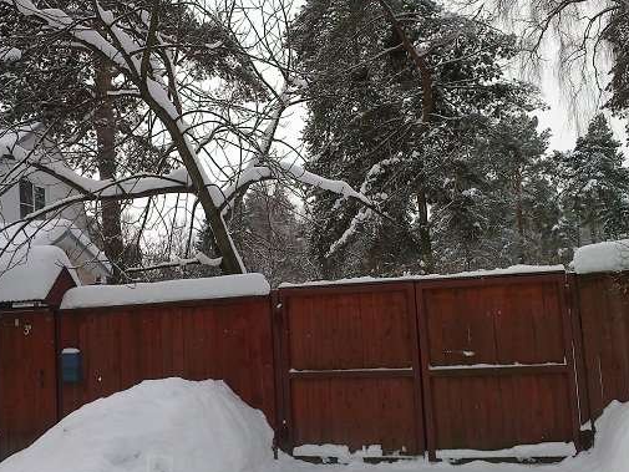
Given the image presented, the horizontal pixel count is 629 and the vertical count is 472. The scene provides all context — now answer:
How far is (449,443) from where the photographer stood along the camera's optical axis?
5.85m

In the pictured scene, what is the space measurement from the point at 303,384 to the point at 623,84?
746 cm

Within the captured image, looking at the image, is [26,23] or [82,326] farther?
[26,23]

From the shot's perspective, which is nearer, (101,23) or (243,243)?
(101,23)

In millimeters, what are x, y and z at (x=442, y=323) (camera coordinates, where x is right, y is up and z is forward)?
(1333, -908, 5994)

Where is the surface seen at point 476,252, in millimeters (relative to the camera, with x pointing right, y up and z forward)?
(5863, -593, 20977)

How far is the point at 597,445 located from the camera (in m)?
5.54

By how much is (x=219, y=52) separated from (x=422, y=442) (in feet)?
20.7

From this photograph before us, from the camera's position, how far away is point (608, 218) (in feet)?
105

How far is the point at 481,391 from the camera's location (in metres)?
5.88

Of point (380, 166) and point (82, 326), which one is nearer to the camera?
point (82, 326)

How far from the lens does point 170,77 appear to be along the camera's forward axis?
8.36 metres

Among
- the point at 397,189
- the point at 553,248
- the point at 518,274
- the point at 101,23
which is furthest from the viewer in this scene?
the point at 553,248

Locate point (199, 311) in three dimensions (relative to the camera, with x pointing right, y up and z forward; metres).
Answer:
(-1.29, -0.86, 6.45)

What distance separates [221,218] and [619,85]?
636 centimetres

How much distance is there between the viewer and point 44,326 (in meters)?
6.73

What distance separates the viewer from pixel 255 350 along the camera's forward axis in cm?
630

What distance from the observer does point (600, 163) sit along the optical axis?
109 feet

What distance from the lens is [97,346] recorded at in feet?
21.8

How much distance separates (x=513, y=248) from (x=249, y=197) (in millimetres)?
24902

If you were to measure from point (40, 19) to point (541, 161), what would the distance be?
31267 mm

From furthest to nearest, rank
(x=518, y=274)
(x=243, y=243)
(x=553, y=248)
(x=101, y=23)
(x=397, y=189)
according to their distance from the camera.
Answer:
(x=553, y=248), (x=397, y=189), (x=243, y=243), (x=101, y=23), (x=518, y=274)

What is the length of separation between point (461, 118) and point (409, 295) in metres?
8.36
